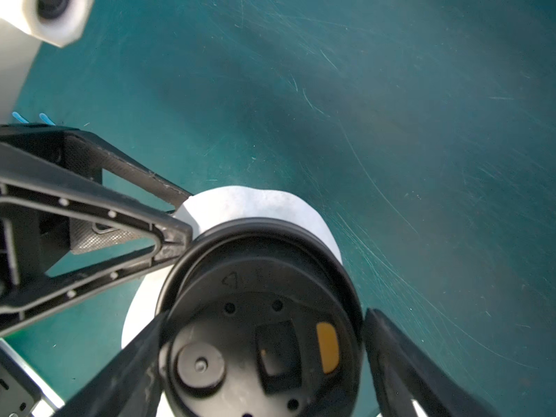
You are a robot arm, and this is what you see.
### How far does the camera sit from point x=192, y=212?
Roughly 109 millimeters.

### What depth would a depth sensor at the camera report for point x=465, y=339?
Roughly 275 millimeters.

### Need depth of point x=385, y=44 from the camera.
Roughly 267 millimeters.

